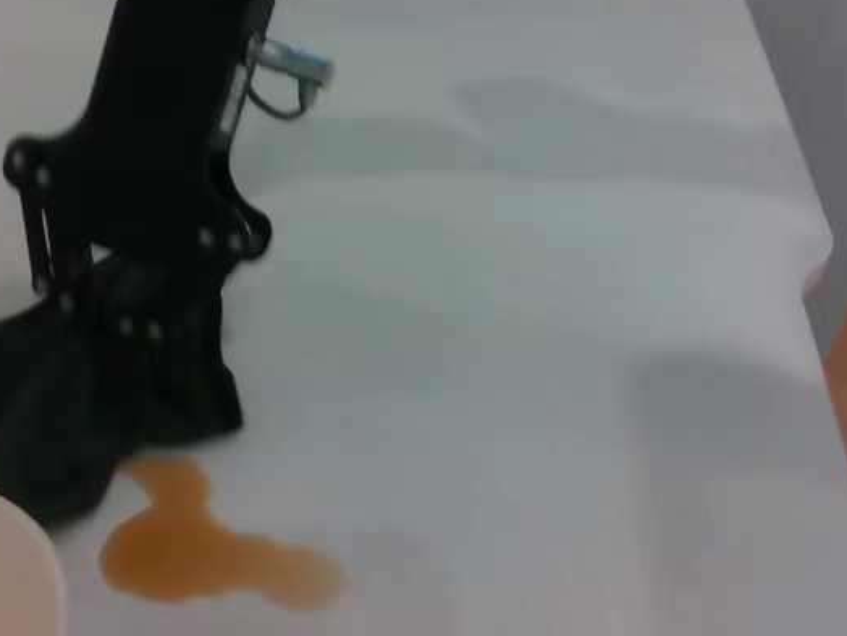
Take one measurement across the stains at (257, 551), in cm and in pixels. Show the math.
True span ~ 7.2 cm
Edges: (129, 518), (347, 574)
Span in the image = sqrt((347 - 129)**2 + (574 - 518)**2) = 225 px
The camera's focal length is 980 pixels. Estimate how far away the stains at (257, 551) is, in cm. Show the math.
Distance from the camera = focal length * true span / span in the image = 980 * 7.2 / 225 = 31.4 cm
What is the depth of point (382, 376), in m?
0.387
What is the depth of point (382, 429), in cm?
36.2
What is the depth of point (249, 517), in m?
0.325
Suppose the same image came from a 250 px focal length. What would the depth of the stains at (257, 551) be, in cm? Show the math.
Distance from the camera = focal length * true span / span in the image = 250 * 7.2 / 225 = 8.0 cm
